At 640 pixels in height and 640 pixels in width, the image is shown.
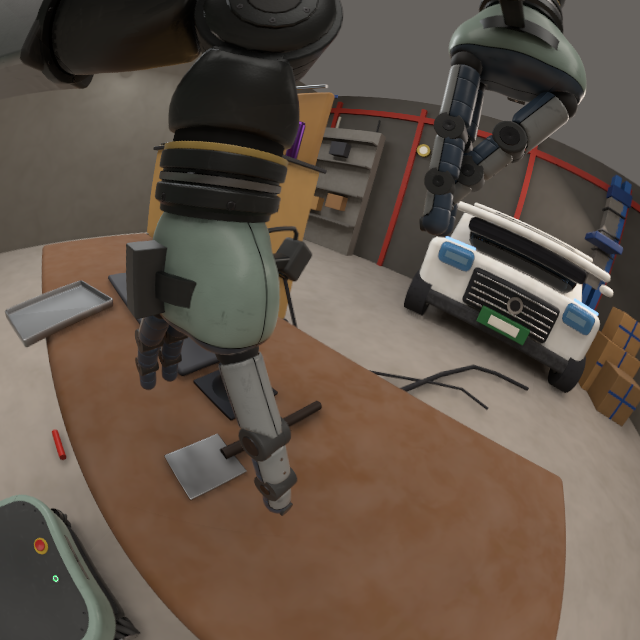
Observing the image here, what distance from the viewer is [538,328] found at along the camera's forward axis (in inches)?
88.23

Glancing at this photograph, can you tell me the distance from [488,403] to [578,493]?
1.07m

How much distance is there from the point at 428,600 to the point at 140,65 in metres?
0.39

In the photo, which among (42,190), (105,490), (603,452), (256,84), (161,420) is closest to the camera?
(256,84)

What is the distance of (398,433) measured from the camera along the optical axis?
1.009 ft

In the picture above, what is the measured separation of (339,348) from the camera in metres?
2.08

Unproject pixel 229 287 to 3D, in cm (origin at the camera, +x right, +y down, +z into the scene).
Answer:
(-3.4, -1.2, 10.0)

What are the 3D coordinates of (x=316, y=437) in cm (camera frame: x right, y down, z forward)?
(-0.4, 12.5, 27.6)

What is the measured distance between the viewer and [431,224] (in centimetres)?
13.3

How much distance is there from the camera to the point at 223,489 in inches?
7.61

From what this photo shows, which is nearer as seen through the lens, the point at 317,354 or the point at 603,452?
the point at 317,354

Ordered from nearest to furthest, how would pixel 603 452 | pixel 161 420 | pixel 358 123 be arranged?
pixel 161 420 → pixel 603 452 → pixel 358 123

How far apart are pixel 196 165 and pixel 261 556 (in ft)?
0.79

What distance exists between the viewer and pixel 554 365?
2227 millimetres

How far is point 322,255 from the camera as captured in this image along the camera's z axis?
4.88 m

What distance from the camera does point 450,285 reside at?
284.4 centimetres

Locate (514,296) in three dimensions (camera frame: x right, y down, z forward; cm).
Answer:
(202.5, -24.5, 237.5)

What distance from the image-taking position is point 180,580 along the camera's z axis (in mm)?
111

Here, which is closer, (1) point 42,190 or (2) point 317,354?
(2) point 317,354

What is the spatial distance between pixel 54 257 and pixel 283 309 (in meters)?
1.33

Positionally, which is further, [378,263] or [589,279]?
[378,263]

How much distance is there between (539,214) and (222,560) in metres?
5.44

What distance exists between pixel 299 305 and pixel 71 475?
225.0 centimetres
